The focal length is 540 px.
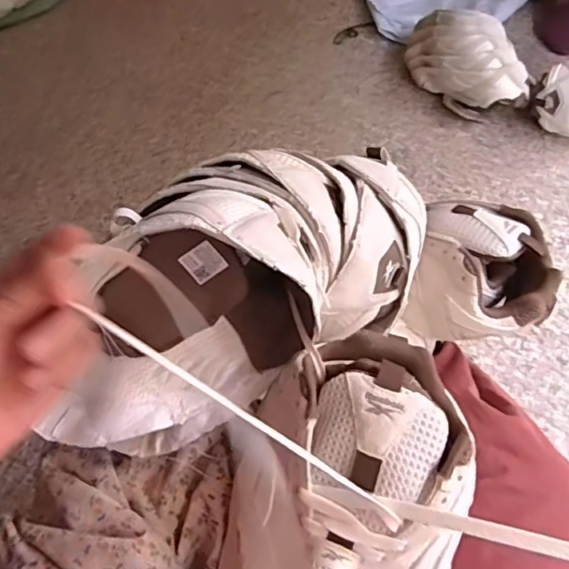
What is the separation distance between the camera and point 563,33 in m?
1.182

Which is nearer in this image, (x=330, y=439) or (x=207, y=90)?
(x=330, y=439)

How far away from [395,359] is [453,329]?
117 millimetres

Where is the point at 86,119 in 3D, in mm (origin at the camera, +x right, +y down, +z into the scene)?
(-442, -368, 1157)

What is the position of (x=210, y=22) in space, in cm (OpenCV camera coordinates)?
(-18.2, -65.2, 129.6)

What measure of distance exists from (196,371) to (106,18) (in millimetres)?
1267

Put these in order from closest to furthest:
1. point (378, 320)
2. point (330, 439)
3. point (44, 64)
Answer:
point (330, 439)
point (378, 320)
point (44, 64)

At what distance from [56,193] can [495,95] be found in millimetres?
854

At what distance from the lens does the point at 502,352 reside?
0.862m

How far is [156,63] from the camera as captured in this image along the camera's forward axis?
4.143 ft

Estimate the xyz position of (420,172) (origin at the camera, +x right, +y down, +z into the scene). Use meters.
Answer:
(0.257, -0.215, 1.052)

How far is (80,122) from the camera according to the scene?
3.780 feet

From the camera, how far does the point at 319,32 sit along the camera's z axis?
50.66 inches

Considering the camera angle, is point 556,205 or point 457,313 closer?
point 457,313

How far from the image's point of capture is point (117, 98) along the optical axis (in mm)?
1209

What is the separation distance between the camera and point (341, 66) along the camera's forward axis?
1.217 m

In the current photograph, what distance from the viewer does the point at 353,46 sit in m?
1.254

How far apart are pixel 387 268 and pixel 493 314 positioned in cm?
10.4

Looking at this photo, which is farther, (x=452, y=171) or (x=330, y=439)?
(x=452, y=171)

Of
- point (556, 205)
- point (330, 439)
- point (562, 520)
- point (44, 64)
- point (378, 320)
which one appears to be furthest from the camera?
point (44, 64)

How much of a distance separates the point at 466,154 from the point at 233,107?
0.485 m

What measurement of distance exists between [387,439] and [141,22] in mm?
1331

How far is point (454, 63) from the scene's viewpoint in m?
1.044
